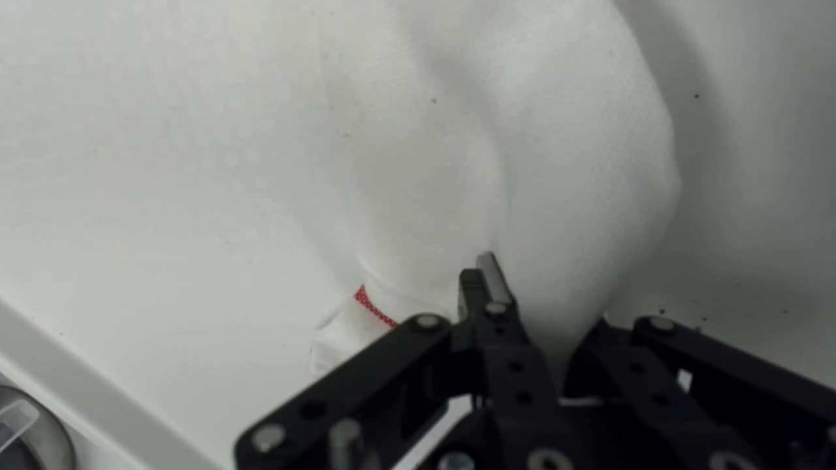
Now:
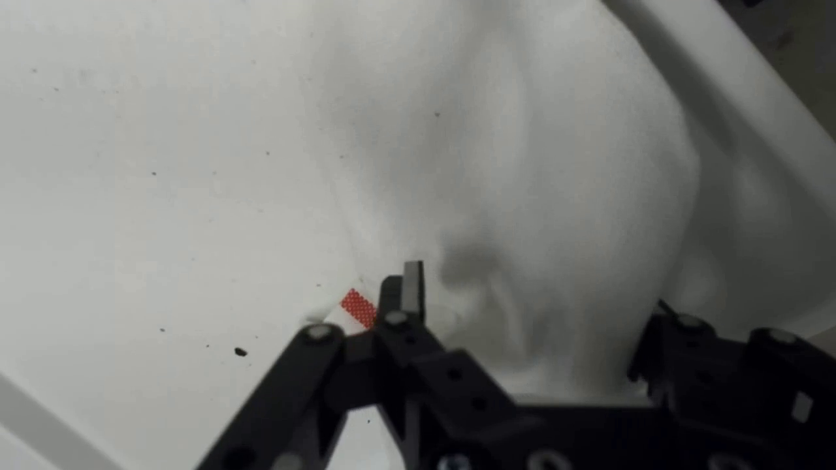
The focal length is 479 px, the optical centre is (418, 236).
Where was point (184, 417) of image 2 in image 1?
out of view
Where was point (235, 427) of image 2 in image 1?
on the gripper
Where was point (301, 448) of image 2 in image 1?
on the gripper
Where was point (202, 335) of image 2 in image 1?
hidden
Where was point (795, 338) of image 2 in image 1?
on the gripper
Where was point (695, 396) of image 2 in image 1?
on the gripper
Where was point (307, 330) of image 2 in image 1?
on the gripper
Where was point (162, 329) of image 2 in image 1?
hidden
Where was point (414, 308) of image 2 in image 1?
on the gripper
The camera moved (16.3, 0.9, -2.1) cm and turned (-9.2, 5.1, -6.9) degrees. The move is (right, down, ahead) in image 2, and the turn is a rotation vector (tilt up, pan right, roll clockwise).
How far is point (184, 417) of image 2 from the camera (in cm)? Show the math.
In image 1: out of view, so can't triangulate
Estimated depth ≈ 30.6 cm
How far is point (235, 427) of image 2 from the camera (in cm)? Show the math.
In image 1: it moves with the camera, so can't triangulate
Estimated depth ≈ 8.4 cm
